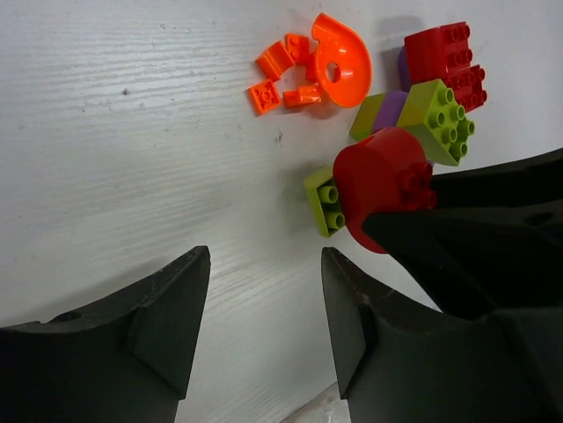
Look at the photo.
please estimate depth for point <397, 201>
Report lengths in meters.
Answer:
Roughly 0.169m from the viewpoint.
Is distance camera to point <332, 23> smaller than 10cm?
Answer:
no
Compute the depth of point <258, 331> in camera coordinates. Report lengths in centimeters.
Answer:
21.1cm from the camera.
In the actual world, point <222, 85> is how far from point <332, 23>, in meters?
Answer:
I'd say 0.078m.
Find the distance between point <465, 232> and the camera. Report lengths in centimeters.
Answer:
I'd say 14.4cm.
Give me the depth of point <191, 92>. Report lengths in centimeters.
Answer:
That's 17.4cm.
